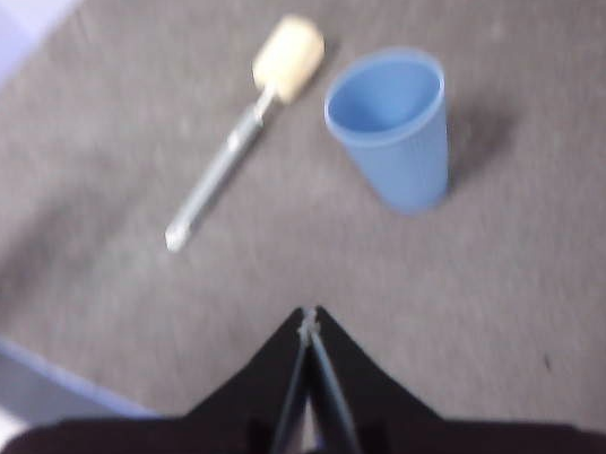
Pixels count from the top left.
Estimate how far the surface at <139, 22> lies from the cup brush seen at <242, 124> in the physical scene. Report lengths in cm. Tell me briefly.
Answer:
36.7 centimeters or so.
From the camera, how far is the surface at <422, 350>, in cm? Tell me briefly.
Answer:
Estimated at 34.9 centimeters.
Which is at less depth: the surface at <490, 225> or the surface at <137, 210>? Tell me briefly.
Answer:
The surface at <490, 225>, I think.
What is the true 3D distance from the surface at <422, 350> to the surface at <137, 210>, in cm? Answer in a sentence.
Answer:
My estimate is 33.4 centimeters.
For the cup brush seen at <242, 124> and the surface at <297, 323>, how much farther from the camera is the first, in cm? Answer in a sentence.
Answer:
The cup brush seen at <242, 124> is 39.9 centimeters farther back.
